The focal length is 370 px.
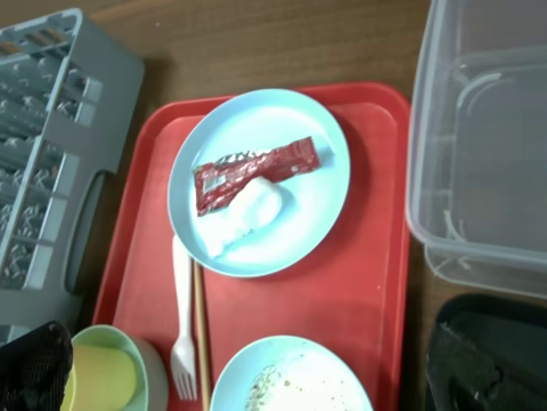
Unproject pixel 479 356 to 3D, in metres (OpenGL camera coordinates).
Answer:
(0.042, -0.031, -0.078)

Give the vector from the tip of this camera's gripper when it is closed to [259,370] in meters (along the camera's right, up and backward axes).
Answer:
(-0.005, -0.099, -0.205)

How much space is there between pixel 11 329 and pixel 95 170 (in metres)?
0.185

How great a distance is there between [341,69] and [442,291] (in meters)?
0.224

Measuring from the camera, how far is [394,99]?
1.061 ft

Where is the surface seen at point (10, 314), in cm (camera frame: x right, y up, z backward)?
(-25.4, -10.5, -33.8)

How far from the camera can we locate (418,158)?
214 mm

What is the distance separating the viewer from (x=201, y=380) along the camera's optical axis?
1.063 ft

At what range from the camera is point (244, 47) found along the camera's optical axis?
42.6 centimetres

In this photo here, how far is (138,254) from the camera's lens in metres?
0.396

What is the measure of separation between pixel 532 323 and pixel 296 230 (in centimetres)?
17.7

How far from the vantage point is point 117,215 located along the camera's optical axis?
425 mm

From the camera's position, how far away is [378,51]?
14.07 inches

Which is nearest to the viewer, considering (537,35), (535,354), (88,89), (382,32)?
(535,354)

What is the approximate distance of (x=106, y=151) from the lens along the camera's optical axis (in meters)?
0.431

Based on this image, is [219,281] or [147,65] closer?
[219,281]

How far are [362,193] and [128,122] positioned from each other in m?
0.310

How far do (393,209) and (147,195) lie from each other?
26.4 centimetres

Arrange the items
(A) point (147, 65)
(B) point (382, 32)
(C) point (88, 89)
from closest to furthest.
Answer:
(B) point (382, 32), (C) point (88, 89), (A) point (147, 65)

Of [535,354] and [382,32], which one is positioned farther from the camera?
[382,32]

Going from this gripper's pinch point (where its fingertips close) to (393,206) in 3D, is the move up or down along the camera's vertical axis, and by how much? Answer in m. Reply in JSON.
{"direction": "up", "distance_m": 0.034}

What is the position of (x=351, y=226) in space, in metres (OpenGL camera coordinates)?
(0.066, -0.018, -0.319)

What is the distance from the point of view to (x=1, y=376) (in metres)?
0.065

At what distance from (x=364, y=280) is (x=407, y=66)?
0.195 metres

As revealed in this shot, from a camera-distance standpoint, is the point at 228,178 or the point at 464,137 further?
the point at 228,178

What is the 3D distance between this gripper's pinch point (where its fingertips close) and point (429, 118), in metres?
0.182

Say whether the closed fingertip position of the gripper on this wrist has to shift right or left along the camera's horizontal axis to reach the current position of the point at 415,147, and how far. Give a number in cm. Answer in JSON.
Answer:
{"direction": "right", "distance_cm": 8.7}
